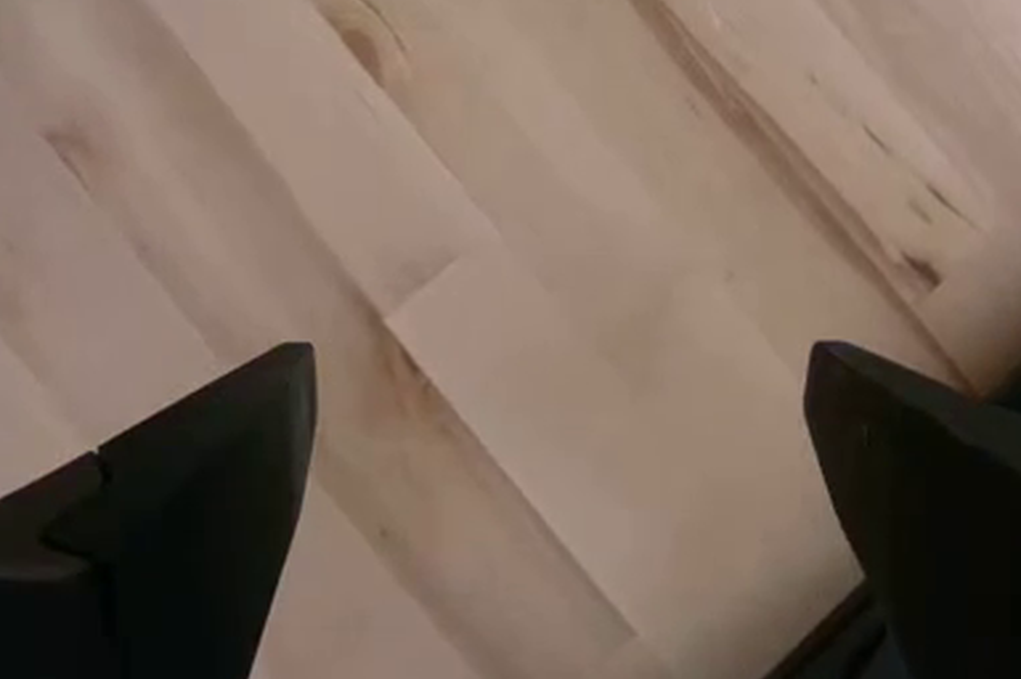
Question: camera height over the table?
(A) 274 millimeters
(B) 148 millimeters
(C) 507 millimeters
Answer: (A) 274 millimeters

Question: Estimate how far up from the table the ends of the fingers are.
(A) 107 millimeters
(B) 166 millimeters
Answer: (B) 166 millimeters

